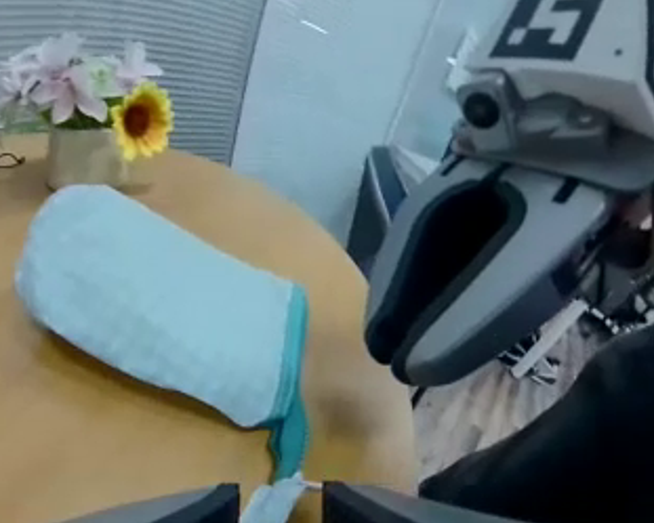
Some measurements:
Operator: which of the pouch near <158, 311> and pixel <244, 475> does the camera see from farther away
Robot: the pouch near <158, 311>
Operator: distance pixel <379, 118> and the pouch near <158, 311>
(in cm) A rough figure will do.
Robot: approx. 186 centimetres
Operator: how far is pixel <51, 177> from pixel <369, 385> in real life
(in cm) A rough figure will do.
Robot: approx. 42 centimetres
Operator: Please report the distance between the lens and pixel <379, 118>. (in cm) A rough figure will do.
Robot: approx. 177 centimetres
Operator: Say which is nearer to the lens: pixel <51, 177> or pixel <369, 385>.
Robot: pixel <369, 385>
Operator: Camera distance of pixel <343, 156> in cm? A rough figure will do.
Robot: approx. 171 centimetres
